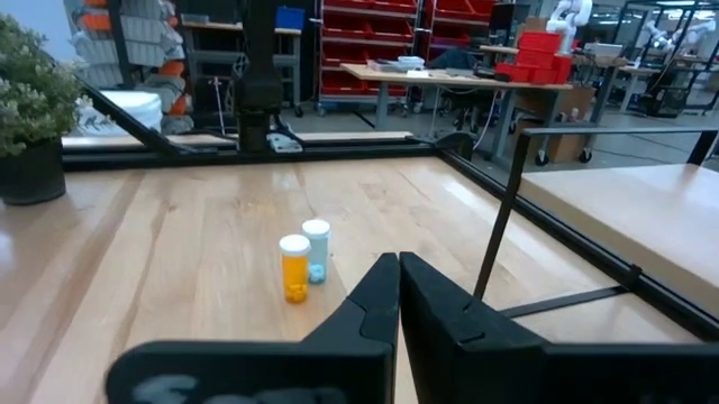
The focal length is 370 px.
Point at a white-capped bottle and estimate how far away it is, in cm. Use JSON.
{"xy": [316, 228], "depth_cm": 34.5}
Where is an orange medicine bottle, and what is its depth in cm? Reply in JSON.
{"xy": [296, 247], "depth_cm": 31.4}
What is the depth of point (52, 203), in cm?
47.0
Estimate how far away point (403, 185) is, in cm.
61.1
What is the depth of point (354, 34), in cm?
416.3
